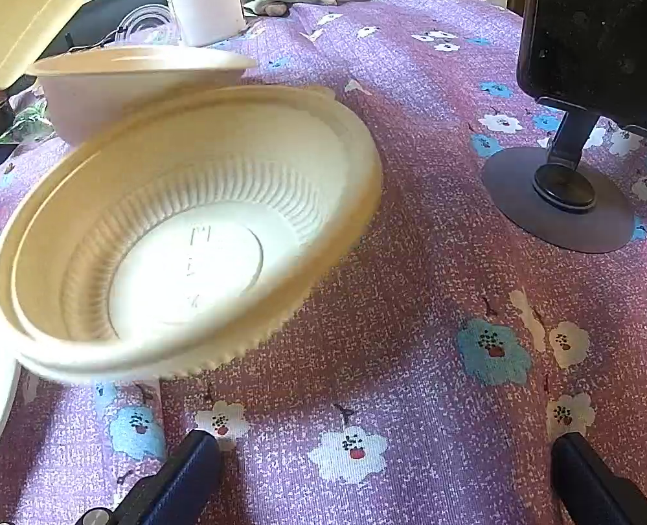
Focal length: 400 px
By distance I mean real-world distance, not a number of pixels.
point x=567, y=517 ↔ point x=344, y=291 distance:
0.11 m
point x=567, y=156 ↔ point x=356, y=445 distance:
0.17 m
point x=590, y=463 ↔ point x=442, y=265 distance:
0.08 m
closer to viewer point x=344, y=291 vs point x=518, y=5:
Point x=344, y=291
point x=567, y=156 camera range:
0.17 m
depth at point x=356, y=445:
0.11 m
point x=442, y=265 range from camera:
0.13 m
